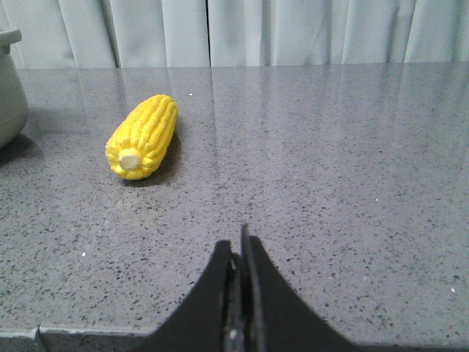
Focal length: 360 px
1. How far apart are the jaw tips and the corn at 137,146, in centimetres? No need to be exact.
21
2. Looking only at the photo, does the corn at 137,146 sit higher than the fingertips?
yes
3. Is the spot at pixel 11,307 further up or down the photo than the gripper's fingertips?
down
